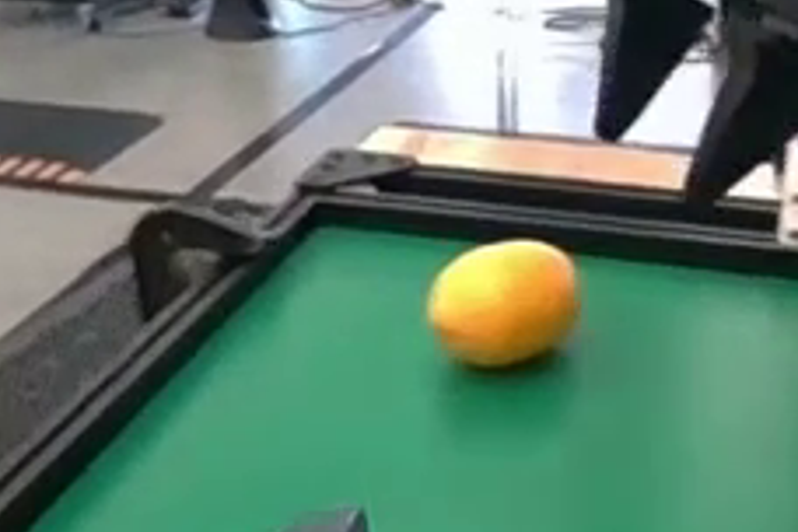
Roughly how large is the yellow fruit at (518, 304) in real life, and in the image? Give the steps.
Actual span ≈ 7.4 cm
Endpoints: (428, 304), (579, 304)
Apparent span = 579 − 428 = 151 px
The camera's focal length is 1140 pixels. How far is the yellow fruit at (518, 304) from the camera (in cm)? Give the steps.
Distance from the camera = focal length × actual span ÷ apparent span = 1140 × 7.4 ÷ 151 = 55.9 cm
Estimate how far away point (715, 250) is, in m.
0.655
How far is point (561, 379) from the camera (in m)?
0.553
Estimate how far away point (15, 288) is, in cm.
238.3
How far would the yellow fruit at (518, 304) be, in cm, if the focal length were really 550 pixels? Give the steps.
Distance from the camera = focal length × actual span ÷ apparent span = 550 × 7.4 ÷ 151 = 27.0 cm
